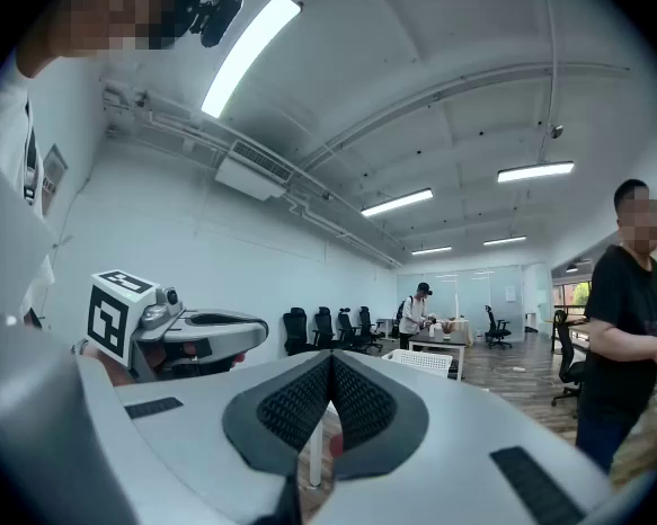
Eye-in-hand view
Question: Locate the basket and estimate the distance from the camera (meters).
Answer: (424, 359), 0.85 metres

